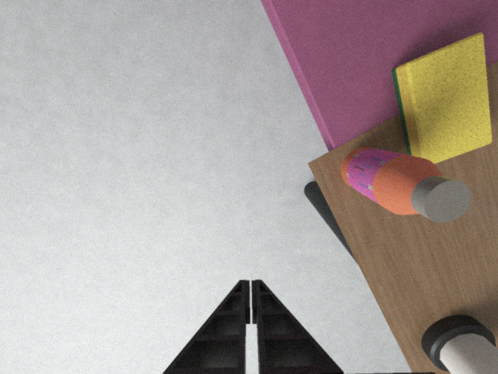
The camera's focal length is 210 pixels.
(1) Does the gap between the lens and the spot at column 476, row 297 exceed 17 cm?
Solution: yes
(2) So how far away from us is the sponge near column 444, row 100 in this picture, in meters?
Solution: 0.208 m
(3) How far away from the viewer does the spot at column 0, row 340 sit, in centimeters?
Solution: 133.7 cm
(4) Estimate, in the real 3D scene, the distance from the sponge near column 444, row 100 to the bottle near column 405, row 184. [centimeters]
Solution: 11.9 cm
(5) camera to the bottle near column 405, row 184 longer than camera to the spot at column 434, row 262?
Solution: no
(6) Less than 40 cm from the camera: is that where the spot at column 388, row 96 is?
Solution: yes
